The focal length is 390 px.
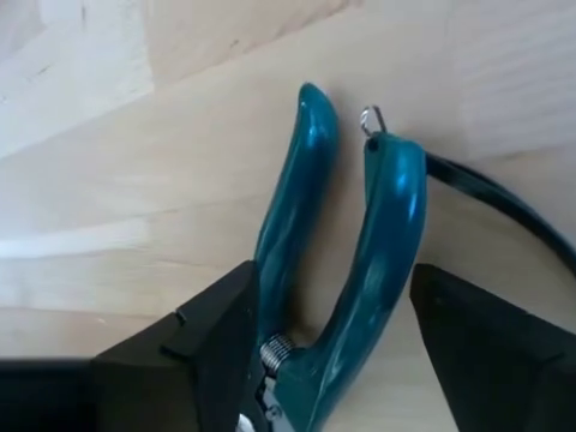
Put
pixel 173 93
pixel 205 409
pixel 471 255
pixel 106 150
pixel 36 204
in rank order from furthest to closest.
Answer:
pixel 36 204
pixel 106 150
pixel 173 93
pixel 471 255
pixel 205 409

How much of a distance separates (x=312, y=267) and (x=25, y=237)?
0.176m

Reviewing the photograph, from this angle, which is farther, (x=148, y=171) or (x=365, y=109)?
(x=148, y=171)

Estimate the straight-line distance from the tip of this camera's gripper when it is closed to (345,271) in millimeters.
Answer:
6

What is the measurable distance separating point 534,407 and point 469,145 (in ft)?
0.186

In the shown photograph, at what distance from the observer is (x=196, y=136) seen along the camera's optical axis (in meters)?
0.136

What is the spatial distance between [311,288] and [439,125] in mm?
61

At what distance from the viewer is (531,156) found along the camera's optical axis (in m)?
0.084

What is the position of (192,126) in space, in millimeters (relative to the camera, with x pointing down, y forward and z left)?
(-31, 137, 33)

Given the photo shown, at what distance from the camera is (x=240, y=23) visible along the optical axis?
11.9cm

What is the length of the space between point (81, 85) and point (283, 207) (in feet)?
0.383

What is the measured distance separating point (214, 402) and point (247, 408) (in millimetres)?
57

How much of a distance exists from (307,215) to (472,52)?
0.185ft

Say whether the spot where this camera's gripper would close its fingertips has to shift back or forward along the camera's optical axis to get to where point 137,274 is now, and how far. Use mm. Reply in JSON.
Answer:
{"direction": "forward", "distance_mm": 60}

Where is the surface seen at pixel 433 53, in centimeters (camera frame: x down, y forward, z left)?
(-3.9, 9.1, -3.5)

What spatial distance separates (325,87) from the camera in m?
0.108

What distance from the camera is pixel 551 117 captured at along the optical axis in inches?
3.19

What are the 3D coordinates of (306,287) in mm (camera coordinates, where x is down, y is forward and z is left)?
(22, 123, -6)

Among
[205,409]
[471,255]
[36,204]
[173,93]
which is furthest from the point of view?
[36,204]

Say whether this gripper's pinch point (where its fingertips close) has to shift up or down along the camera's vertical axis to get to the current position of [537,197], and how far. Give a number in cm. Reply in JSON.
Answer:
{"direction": "up", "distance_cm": 2.2}

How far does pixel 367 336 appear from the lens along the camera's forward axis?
0.089m

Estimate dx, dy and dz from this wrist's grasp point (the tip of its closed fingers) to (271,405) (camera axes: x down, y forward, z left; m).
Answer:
(0.039, 0.009, 0.020)

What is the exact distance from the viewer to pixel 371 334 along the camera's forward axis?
89 mm

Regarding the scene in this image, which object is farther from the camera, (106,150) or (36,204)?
(36,204)

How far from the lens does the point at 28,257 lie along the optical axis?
0.217 m

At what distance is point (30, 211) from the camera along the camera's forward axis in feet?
0.681

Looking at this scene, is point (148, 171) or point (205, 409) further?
point (148, 171)
